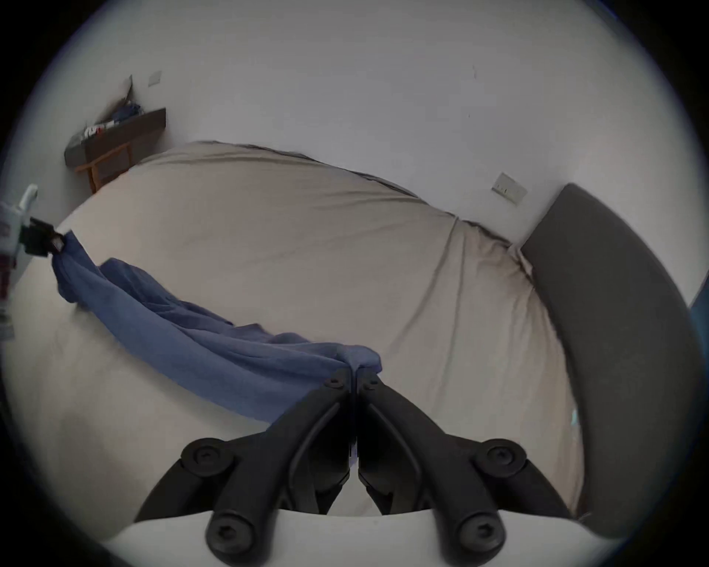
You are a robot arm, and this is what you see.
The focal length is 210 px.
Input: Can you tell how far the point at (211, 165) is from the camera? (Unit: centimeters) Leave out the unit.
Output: 60.2
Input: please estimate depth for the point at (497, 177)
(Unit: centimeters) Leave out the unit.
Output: 71.0
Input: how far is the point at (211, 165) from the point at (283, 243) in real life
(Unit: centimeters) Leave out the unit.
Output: 56.9
